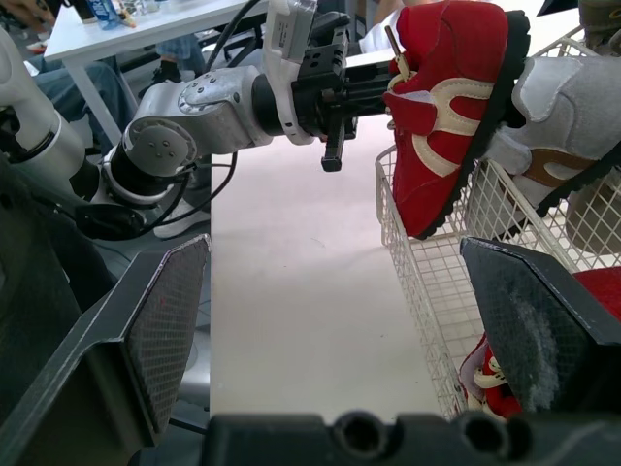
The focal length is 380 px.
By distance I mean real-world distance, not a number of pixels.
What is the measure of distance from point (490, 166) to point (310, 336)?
0.20 meters

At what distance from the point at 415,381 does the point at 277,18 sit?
0.884 ft

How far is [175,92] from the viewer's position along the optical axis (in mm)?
306

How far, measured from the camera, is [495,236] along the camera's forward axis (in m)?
0.28

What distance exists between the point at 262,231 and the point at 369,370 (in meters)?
0.19

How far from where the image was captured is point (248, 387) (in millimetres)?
312

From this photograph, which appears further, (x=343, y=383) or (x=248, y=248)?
(x=248, y=248)

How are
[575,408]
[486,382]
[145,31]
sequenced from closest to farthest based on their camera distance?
[575,408], [486,382], [145,31]

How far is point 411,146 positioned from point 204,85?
0.17 metres

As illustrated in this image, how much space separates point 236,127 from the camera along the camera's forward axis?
0.967ft

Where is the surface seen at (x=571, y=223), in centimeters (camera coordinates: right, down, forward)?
(20.0, -0.6, 28.9)

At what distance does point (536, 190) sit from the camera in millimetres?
226

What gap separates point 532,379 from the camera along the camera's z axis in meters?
0.07

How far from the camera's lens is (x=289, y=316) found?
349 millimetres

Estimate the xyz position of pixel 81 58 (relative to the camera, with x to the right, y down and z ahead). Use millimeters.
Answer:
(-585, -439, 956)

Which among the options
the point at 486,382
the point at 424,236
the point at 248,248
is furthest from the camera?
the point at 248,248

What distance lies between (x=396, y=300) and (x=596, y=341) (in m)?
0.29

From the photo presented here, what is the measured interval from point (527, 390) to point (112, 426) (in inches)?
3.01

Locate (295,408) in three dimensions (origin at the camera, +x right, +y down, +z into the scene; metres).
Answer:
(-0.013, 0.138, 0.295)

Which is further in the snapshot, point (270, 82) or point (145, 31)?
point (145, 31)

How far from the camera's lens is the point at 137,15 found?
1017 mm

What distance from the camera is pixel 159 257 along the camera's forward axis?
0.08 m

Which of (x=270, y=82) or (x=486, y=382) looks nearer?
(x=486, y=382)
